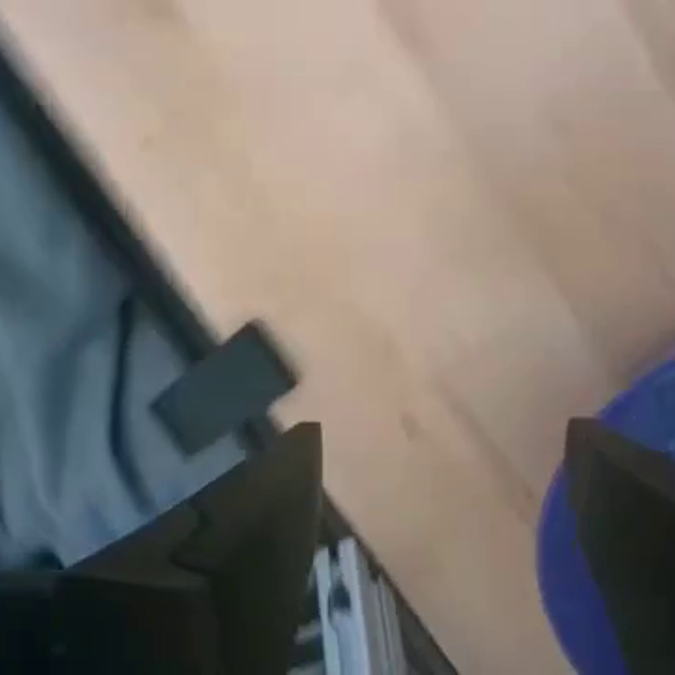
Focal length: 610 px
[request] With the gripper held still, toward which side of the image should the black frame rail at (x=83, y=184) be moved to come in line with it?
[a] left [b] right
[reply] [b]
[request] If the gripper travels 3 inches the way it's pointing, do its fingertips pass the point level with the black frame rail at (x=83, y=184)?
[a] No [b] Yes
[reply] [a]
